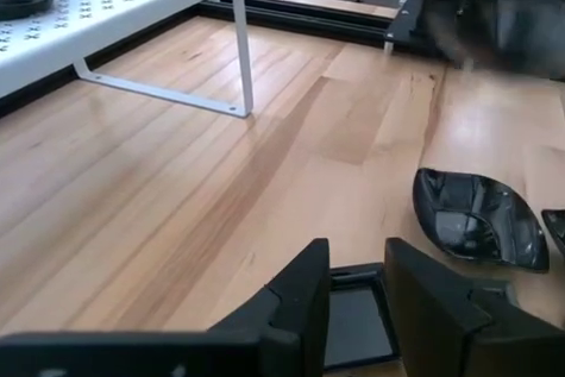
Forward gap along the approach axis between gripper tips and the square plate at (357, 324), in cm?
About 8.2 centimetres.
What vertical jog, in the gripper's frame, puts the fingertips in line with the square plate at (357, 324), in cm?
8.8 centimetres down.
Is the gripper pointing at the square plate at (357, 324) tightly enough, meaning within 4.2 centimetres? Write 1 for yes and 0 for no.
0
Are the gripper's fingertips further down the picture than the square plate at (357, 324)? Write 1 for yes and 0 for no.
0.
